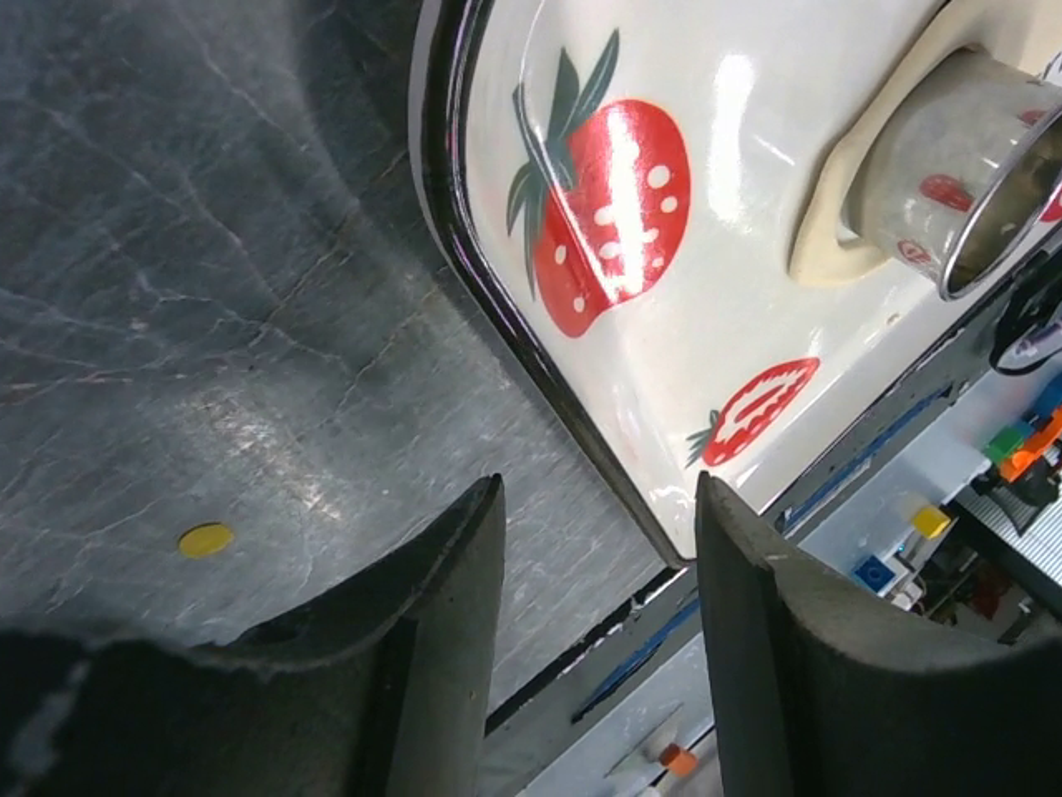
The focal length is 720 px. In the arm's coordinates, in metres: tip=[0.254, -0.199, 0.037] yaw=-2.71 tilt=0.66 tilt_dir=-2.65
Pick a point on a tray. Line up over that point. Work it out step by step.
Tray: pixel (709, 366)
Where the gripper would land: (514, 397)
Offset right in the picture ≈ 0.065 m
Offset up in the picture ≈ -0.030 m, after correcting for the viewing angle (in raw pixels, the point is above the landing spot)
Picture right, in the arm's axes = (cos(yaw), sin(yaw)) = (cos(-2.71), sin(-2.71)) = (-0.908, -0.418)
Picture up, in the arm's axes = (-sin(yaw), cos(yaw)) = (0.418, -0.908)
Move = offset right * picture right + offset up * picture up = 0.065 * (-0.908, -0.418) + (-0.030) * (0.418, -0.908) = (-0.072, 0.000) m
Goal = tip + move = (0.254, -0.199) + (-0.072, 0.000) = (0.182, -0.199) m
Length of the move = sqrt((-0.072)^2 + 0.000^2) = 0.072 m
Lined up before moving (within 0.02 m)? 0.072 >= 0.02, so no
